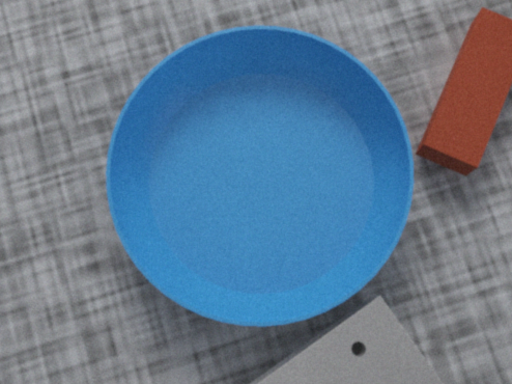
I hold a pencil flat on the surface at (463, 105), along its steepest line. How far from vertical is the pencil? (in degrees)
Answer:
90°
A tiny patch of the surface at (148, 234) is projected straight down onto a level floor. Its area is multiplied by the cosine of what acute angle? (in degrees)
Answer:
54°
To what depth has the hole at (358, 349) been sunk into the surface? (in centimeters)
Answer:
0.8cm
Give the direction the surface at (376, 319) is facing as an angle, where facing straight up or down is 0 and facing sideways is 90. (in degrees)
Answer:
0°
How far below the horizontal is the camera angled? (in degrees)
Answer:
79°
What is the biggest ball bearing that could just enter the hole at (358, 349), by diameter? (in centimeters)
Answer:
0.5cm
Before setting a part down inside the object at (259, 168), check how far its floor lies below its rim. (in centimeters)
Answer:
2.1cm
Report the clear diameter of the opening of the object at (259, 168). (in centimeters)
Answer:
11.3cm
